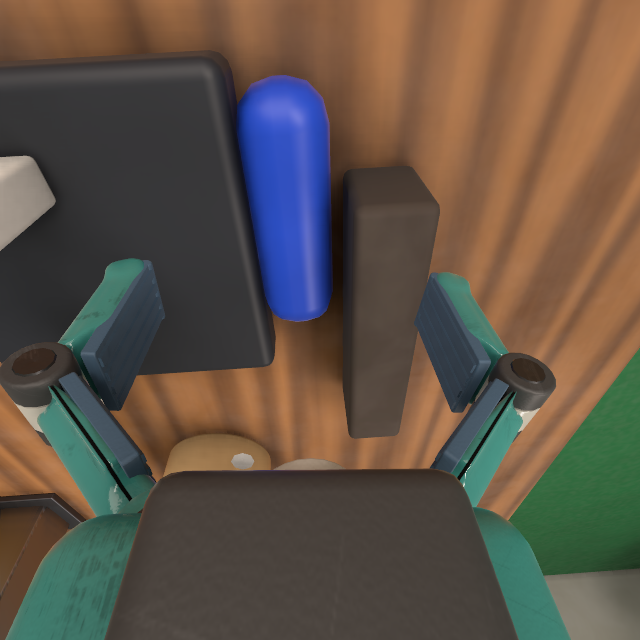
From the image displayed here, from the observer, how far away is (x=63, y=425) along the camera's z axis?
8.1 cm

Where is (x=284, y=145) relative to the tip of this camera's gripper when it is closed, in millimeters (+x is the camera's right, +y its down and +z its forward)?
(-6, -63, 18)

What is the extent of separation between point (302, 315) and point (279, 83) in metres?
0.115

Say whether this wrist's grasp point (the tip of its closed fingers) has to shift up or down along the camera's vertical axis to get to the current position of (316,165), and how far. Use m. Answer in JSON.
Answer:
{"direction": "up", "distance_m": 0.059}

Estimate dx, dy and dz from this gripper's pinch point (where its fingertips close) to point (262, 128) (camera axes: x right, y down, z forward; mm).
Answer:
(-14, -69, 15)

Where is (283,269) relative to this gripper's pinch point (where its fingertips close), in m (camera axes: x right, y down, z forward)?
(-0.010, -0.017, 0.059)

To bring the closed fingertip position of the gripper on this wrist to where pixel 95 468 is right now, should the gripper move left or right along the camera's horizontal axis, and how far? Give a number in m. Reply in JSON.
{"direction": "left", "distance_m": 0.036}

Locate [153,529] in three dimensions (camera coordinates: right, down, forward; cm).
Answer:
(-1.4, 1.8, 3.1)

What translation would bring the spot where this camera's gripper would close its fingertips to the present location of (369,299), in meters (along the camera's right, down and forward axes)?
(0.035, -0.001, 0.058)

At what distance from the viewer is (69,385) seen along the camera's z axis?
82 mm

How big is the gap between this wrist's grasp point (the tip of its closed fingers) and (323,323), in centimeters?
14.2

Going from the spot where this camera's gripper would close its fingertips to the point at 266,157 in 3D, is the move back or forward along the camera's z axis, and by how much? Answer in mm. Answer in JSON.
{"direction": "forward", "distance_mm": 22}

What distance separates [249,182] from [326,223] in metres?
0.042

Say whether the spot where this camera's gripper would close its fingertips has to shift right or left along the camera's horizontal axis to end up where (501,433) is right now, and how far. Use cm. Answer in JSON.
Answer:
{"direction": "right", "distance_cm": 5.4}

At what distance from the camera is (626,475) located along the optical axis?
94.15 inches

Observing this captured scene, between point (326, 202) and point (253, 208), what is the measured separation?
1.41 inches

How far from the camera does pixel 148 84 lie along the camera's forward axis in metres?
0.143

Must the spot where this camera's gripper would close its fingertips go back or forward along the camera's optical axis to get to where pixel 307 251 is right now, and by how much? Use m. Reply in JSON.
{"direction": "forward", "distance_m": 0.053}

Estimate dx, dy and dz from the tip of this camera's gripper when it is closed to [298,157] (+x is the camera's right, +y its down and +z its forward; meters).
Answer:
(0.000, -0.060, 0.022)

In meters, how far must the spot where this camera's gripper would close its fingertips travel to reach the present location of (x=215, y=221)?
0.073
